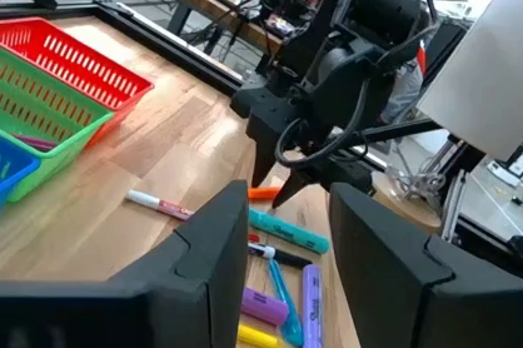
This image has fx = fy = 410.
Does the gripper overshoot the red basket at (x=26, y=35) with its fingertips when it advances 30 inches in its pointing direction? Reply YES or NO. YES
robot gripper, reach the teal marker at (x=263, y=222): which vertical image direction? down
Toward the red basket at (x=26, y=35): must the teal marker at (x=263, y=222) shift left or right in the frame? left
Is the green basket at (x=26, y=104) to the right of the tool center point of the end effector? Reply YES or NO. NO
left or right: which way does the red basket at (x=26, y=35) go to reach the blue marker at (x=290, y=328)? right
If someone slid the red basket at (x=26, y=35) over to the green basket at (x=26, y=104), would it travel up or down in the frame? down
